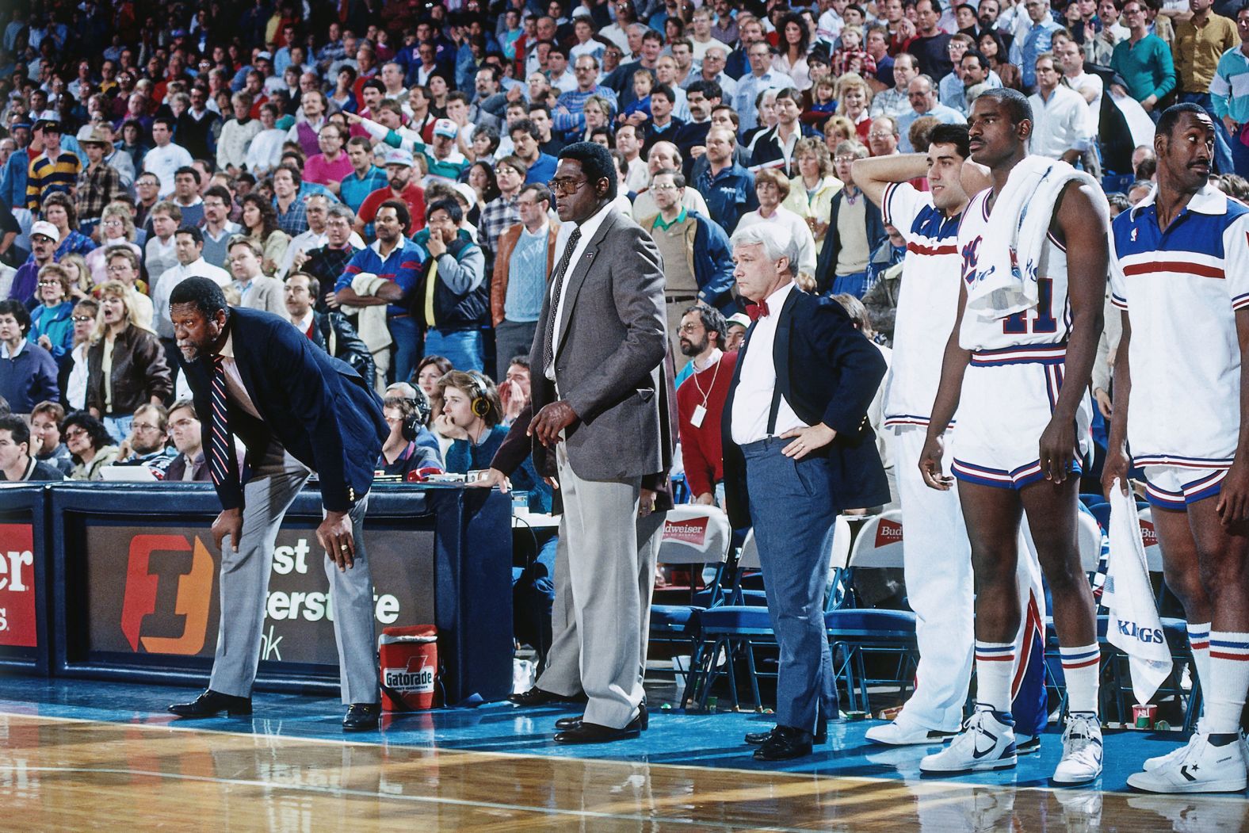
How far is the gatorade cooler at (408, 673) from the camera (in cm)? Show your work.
Opposite edges: (408, 626), (408, 711)
Real size ≈ 34.2 cm
Size in the image = 711 − 626 = 85 px
Focal length ≈ 1540 px
Depth = focal length × real size ÷ size in the image = 1540 × 34.2 ÷ 85 = 619.6 cm
